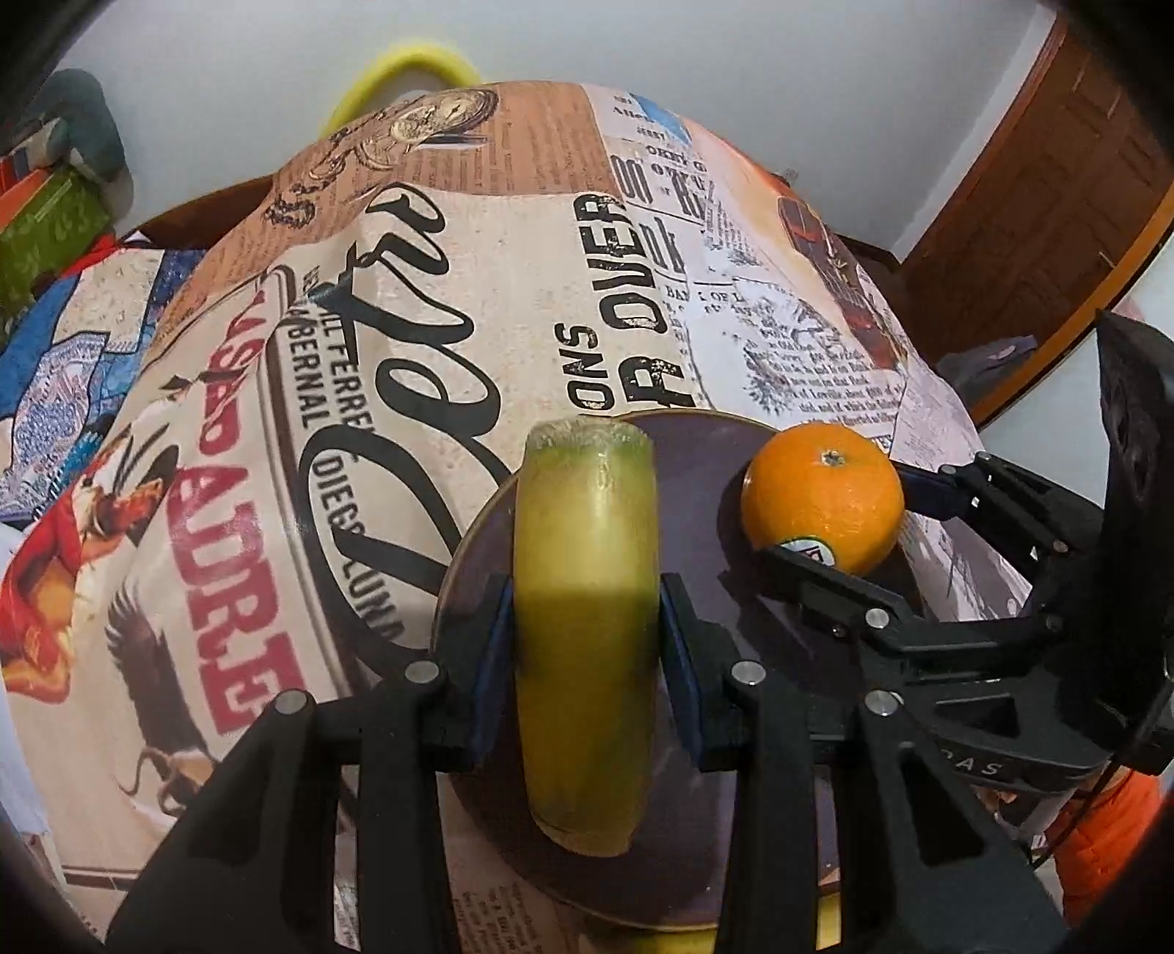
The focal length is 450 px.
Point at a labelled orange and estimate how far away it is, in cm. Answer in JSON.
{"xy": [821, 492], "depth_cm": 13.2}
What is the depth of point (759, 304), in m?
0.281
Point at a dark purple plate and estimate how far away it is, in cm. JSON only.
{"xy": [690, 842], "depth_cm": 10.9}
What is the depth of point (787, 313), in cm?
28.0
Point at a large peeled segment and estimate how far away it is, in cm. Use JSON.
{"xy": [585, 518], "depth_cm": 10.0}
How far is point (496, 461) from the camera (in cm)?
17.9
